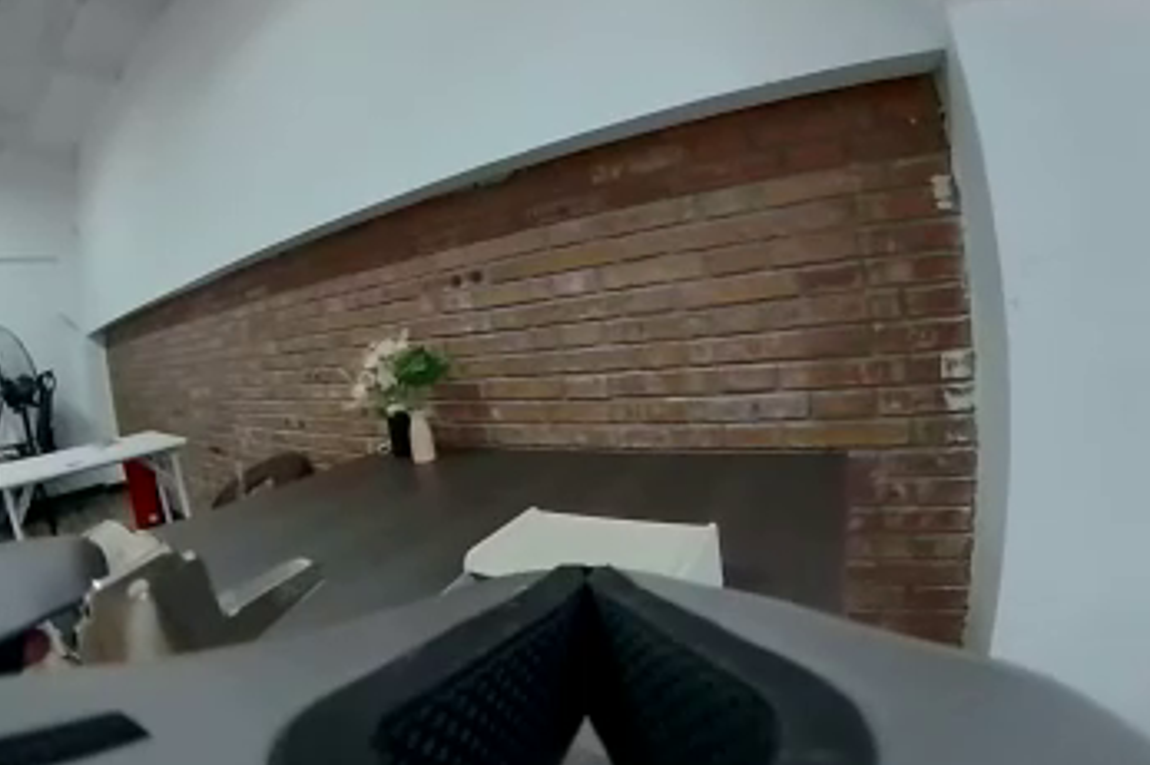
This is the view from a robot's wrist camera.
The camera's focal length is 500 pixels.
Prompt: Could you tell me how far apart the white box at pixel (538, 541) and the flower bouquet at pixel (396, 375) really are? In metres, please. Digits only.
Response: 0.728

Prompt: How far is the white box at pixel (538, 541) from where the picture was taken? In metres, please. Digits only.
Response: 0.541

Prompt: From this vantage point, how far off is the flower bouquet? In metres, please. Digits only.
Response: 1.140

